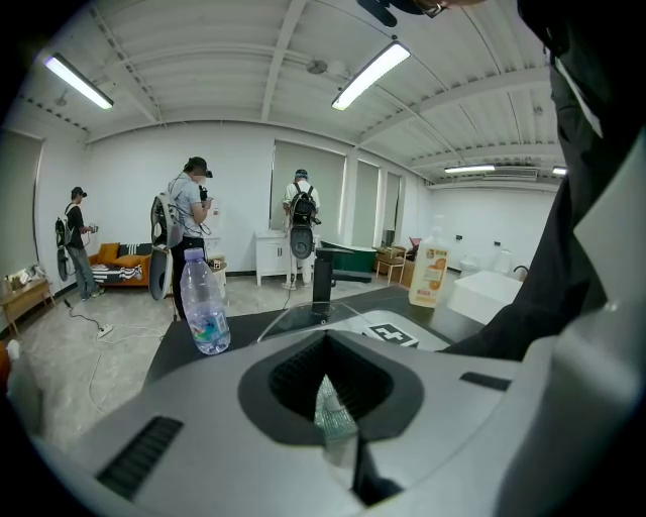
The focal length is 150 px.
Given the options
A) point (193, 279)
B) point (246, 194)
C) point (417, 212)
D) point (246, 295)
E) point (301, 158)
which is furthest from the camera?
point (417, 212)

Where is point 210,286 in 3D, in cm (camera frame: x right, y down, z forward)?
(-19.7, 4.9, 22.8)

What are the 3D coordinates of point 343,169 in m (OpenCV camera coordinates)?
(0.431, -1.933, 3.025)

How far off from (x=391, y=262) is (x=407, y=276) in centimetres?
40.9

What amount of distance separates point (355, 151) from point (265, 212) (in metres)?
2.35

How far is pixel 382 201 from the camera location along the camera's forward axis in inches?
138.05

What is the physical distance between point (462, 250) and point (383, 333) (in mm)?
5130

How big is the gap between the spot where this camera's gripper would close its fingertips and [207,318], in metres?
0.24

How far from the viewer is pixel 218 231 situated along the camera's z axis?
1953mm

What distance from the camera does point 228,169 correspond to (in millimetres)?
2058

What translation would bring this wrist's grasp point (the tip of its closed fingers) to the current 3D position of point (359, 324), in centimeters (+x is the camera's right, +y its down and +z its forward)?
(9.2, 13.2, 28.7)

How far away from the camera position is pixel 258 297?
1.90 meters

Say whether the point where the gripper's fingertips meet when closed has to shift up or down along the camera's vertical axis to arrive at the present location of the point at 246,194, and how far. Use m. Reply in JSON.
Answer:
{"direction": "up", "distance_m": 1.123}

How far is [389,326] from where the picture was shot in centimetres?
22.4

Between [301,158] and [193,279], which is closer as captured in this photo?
[193,279]

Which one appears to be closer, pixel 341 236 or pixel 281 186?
pixel 281 186

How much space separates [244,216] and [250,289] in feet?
4.00

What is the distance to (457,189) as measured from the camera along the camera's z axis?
3.42 m

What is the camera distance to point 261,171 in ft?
7.61

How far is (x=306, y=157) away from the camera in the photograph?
2.63m

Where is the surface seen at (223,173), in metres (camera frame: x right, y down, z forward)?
(-1.635, -1.386, 2.036)

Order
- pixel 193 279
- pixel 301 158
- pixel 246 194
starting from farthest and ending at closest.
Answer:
pixel 301 158 → pixel 246 194 → pixel 193 279

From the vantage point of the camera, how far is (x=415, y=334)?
339 millimetres

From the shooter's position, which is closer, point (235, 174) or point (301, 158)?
point (235, 174)

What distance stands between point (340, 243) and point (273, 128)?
8.683 ft

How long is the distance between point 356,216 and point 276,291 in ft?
7.83

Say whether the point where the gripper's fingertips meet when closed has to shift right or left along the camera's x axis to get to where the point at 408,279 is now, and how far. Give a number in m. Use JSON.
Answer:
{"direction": "right", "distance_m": 1.508}
